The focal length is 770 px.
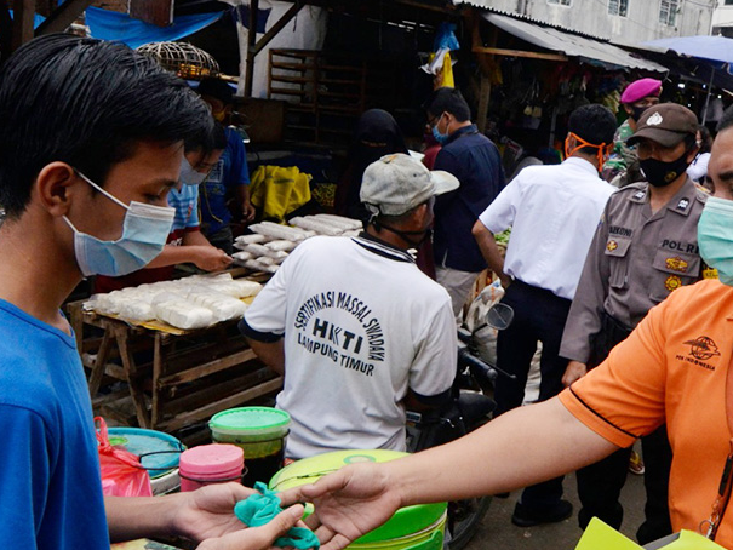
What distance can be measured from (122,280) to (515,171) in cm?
689

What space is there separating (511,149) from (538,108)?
3.13ft

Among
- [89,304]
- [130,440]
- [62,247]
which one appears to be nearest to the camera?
[62,247]

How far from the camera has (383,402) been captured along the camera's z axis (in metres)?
2.86

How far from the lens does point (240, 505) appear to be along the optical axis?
1.58m

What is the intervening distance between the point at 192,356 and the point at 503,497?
2.07 m

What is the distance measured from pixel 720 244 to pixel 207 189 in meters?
4.57

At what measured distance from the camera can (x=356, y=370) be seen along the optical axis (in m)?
2.83

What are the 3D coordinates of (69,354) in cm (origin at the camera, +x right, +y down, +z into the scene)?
(-49, 13, 133)

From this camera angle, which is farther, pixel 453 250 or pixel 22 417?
pixel 453 250

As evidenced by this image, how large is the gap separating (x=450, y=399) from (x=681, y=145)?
1.59m

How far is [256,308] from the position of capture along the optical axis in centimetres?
310

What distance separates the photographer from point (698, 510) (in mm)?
1504

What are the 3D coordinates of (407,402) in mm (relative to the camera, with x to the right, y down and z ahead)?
(163, 503, 3017)

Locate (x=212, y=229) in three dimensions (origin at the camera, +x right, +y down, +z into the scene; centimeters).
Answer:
(-110, -32, 576)

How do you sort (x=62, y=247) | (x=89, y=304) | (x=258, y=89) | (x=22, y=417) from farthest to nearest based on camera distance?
(x=258, y=89), (x=89, y=304), (x=62, y=247), (x=22, y=417)

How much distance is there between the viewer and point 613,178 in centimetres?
721

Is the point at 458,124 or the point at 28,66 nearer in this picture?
the point at 28,66

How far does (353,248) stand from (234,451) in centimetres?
85

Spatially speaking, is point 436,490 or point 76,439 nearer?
point 76,439

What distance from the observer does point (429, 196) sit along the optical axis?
3071mm

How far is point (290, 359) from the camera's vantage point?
9.74 ft

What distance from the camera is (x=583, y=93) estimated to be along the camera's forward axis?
471 inches
